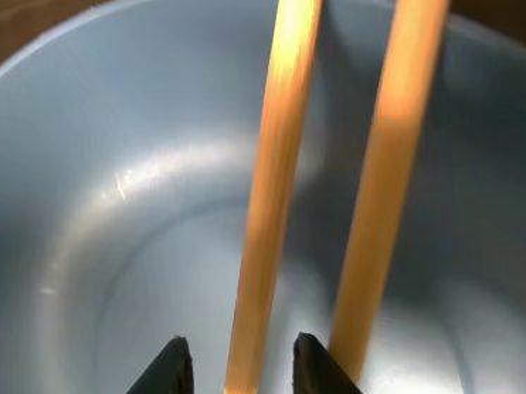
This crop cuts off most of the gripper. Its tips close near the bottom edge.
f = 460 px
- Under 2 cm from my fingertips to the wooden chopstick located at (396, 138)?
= No.
